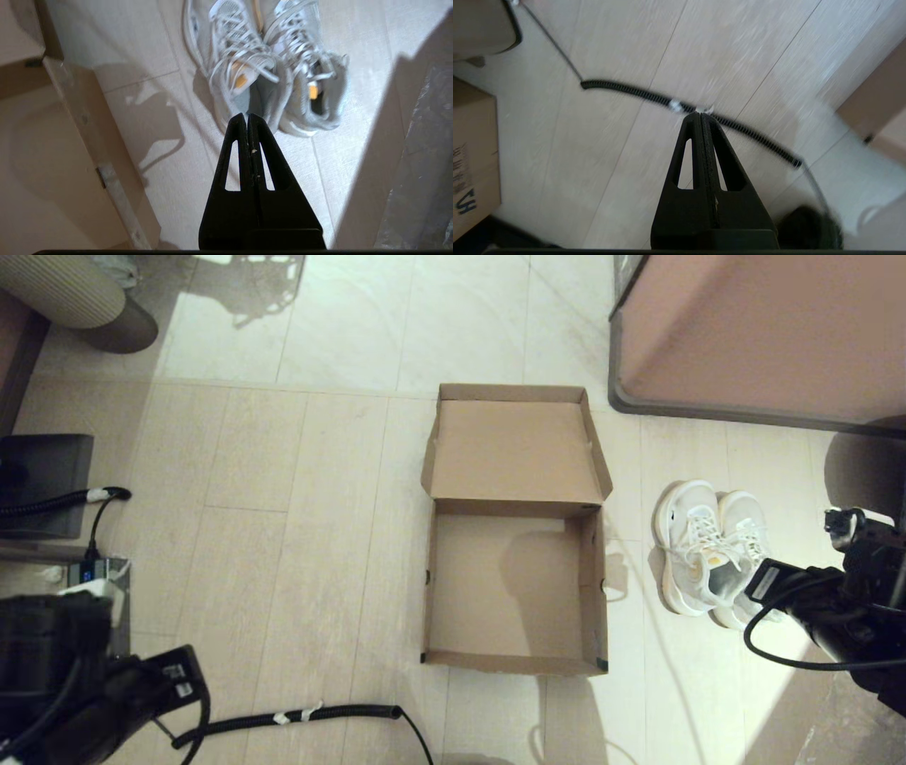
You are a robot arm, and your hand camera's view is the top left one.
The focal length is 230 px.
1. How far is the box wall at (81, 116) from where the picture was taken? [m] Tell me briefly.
Roughly 0.30 meters from the viewpoint.
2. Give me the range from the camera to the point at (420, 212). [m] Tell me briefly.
About 0.49 meters from the camera.
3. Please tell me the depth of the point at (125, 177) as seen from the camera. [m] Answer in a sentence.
That's 0.36 meters.
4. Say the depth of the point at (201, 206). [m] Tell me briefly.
0.44 meters.
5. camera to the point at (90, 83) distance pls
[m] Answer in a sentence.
The depth is 0.35 meters.
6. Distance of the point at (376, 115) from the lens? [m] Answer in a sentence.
That's 0.46 meters.
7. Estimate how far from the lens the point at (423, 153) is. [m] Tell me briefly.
Approximately 0.48 meters.
